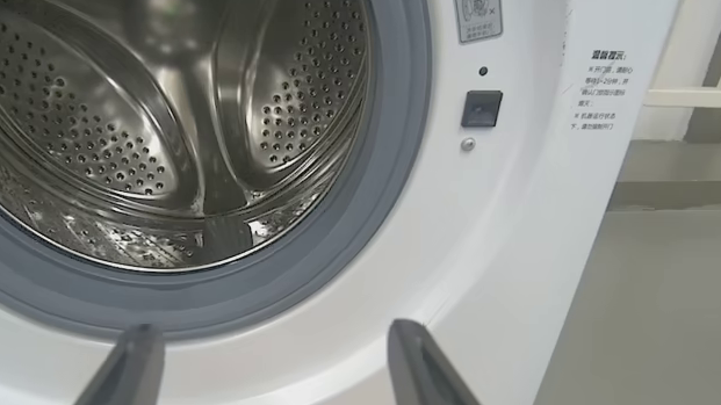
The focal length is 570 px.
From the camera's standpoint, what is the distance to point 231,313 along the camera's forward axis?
0.380 meters

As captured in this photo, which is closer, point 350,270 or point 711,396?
point 350,270

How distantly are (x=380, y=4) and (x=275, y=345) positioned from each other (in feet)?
0.783

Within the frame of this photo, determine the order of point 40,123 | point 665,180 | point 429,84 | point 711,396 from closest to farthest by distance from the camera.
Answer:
point 429,84 < point 40,123 < point 711,396 < point 665,180

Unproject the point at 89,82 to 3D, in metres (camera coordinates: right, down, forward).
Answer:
(-0.293, -0.131, 0.591)

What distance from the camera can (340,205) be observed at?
37.0 centimetres

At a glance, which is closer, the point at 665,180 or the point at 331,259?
the point at 331,259

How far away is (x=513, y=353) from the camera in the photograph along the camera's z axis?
431mm

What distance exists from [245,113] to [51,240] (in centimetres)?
28.4

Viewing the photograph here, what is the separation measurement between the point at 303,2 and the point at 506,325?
34.8cm

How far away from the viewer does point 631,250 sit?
1.170m

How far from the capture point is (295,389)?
1.364ft

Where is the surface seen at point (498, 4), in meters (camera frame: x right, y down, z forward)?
(0.073, -0.105, 0.325)

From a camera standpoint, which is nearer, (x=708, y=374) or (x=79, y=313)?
(x=79, y=313)

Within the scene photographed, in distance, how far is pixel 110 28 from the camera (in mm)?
578

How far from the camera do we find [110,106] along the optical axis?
2.008 feet

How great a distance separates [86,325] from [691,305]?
987 millimetres

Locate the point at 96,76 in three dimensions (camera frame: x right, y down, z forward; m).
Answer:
(-0.284, -0.138, 0.590)

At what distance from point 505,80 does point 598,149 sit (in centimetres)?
7.4

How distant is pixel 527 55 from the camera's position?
342 millimetres

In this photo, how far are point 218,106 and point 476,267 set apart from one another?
36.7 centimetres

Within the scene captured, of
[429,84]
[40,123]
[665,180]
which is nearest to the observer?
[429,84]

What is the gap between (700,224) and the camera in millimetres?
1294
